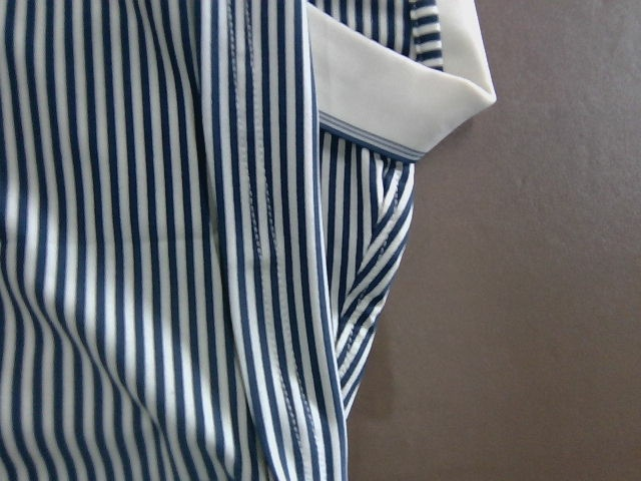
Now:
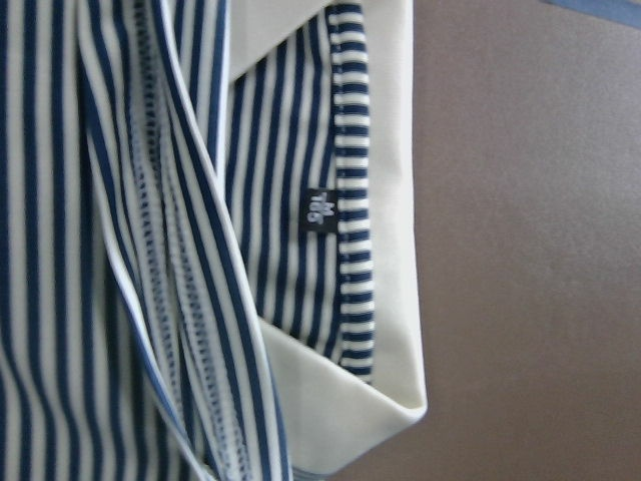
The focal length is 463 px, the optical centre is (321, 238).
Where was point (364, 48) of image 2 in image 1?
out of view
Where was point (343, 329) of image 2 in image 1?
[414, 34]
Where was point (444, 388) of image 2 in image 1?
[512, 104]
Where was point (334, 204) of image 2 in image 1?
out of view
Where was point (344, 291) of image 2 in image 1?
[410, 1]
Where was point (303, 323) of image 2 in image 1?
[380, 33]
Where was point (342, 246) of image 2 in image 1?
out of view
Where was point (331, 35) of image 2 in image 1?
out of view
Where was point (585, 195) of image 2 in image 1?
out of view
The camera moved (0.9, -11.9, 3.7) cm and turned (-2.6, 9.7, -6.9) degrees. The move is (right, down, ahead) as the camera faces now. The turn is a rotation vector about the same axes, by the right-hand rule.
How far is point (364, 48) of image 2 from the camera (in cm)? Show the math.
Same point in image 1: out of view, so can't triangulate
Estimated depth ≈ 14.7 cm
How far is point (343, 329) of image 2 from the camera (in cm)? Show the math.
Same point in image 1: (414, 34)
Lens distortion: small
Without the rotation = (414, 34) rotated by (2.6, -9.7, 6.9) degrees = (360, 22)
Parallax in y = 22 - 329 = -307 px
Pixels from centre = 22 - 238 = -216 px
Depth = (focal length × move down - pixels from centre × move ahead) / parallax = (463 × (-11.9) - (-216) × 3.7) / (-307) = (-5509.7 - (-799.2)) / (-307) = -4710.5 / (-307) = 15.3 cm
